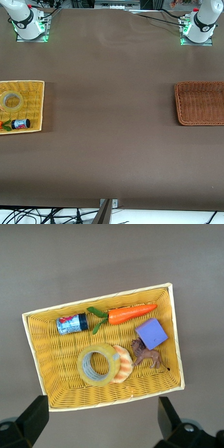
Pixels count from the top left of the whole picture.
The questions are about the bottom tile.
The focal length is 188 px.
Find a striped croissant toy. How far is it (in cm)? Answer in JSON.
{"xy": [126, 363], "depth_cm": 52.6}
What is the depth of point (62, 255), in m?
0.518
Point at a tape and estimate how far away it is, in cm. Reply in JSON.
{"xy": [98, 382], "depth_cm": 49.8}
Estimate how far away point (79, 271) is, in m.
0.525
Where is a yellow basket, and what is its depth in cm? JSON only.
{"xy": [97, 300], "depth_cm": 47.8}
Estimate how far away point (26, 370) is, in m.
0.559
